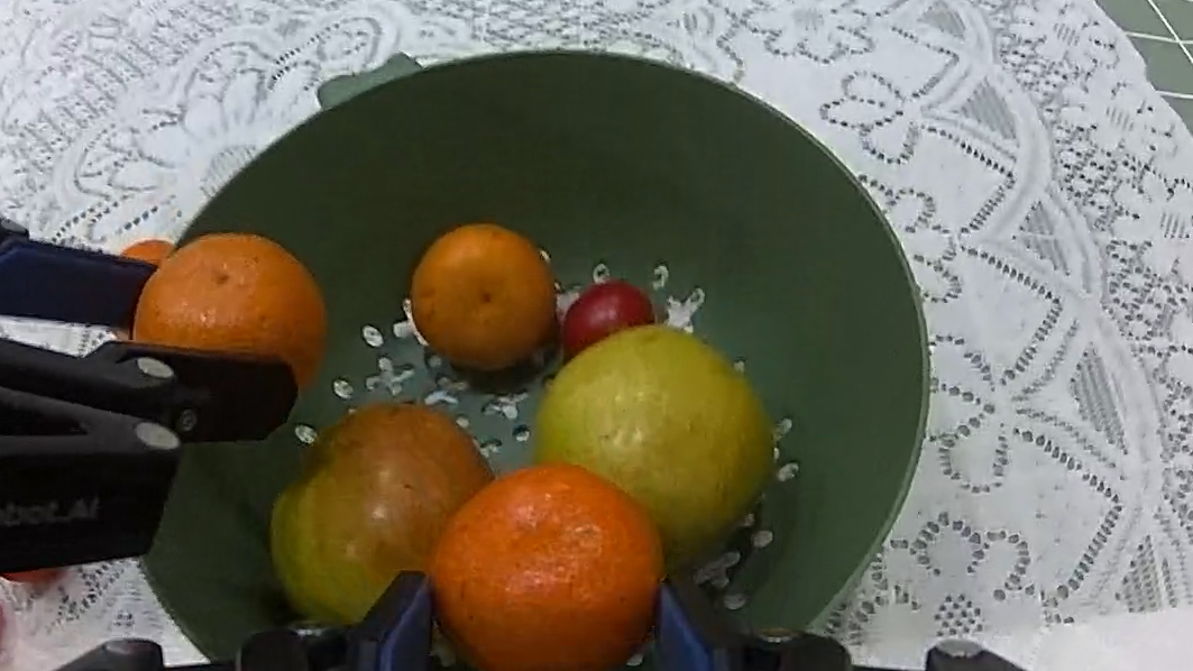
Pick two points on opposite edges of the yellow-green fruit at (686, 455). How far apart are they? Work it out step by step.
True size ≈ 5.8 cm
Endpoints: (570, 361), (752, 509)
Size in pixels = √((752 - 570)² + (509 - 361)²) = 235 px
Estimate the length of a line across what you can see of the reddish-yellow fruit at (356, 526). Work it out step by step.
True size ≈ 6.3 cm
Endpoints: (297, 609), (439, 412)
Size in pixels = √((439 - 297)² + (609 - 412)²) = 243 px
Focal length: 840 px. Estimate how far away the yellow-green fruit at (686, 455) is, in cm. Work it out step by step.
Distance from the camera = focal length × true size / size in pixels = 840 × 5.8 / 235 = 20.7 cm
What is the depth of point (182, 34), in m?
0.43
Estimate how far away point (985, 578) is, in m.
0.22
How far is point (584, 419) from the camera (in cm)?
19.9
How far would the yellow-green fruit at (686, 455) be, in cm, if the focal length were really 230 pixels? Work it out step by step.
Distance from the camera = focal length × true size / size in pixels = 230 × 5.8 / 235 = 5.7 cm
